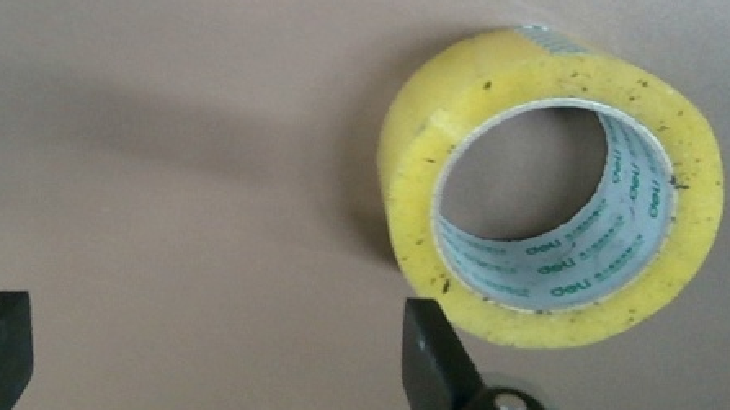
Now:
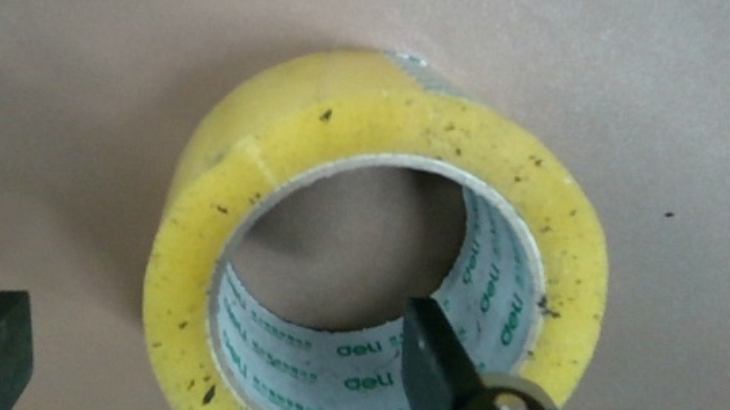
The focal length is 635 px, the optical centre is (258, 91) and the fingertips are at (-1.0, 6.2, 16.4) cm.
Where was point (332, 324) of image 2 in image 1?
[518, 234]
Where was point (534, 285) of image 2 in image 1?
[664, 169]
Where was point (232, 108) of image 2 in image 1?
[414, 93]
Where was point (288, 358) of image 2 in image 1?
[491, 261]
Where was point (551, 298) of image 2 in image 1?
[678, 176]
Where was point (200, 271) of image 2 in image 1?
[424, 204]
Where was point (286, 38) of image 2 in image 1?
[439, 34]
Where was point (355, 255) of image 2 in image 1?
[526, 178]
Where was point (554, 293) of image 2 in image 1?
[680, 172]
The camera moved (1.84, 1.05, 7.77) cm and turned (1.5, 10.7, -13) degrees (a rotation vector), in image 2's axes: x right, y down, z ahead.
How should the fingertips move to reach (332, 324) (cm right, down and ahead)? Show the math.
In image 1: (518, 234)
Lens distortion: small
With the camera's turn undone = (518, 234) rotated by (-1.5, -10.7, 13) degrees = (352, 283)
Parallax in y = 283 - 324 = -41 px
Pixels from centre = 283 - 91 = 192 px
Depth = (focal length × move down - pixels from centre × move ahead) / parallax = (635 × 1.05 - 192 × 7.77) / (-41) = (666.75 - 1491.84) / (-41) = -825.09 / (-41) = 20.1 cm
Right of the camera = (x - centre x) × depth / focal length = (332 - 258) × 20.1 / 635 = 2.3 cm
Down from the camera = (y - centre y) × depth / focal length = (324 - 91) × 20.1 / 635 = 7.4 cm
Offset = (right, down, depth) - fingertips = (2.3, 7.4, 20.1) - (-1.0, 6.2, 16.4) = (3.3, 1.2, 3.7) cm
Between the fingers? no
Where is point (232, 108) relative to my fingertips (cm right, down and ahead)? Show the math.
In image 1: (414, 93)
Lens distortion: small
With the camera's turn undone = (414, 93) rotated by (-1.5, -10.7, 13) degrees = (287, 130)
Parallax in x = 287 - 232 = 55 px
Pixels from centre = 287 - 258 = 29 px
Depth = (focal length × move right - pixels from centre × move ahead) / parallax = (635 × 1.84 - 29 × 7.77) / 55 = (1168.4 - 225.33) / 55 = 943.07 / 55 = 17.1 cm
Right of the camera = (x - centre x) × depth / focal length = (232 - 258) × 17.1 / 635 = -0.7 cm
Down from the camera = (y - centre y) × depth / focal length = (108 - 91) × 17.1 / 635 = 0.5 cm
Offset = (right, down, depth) - fingertips = (-0.7, 0.5, 17.1) - (-1.0, 6.2, 16.4) = (0.3, -5.7, 0.7) cm
Between the fingers? no
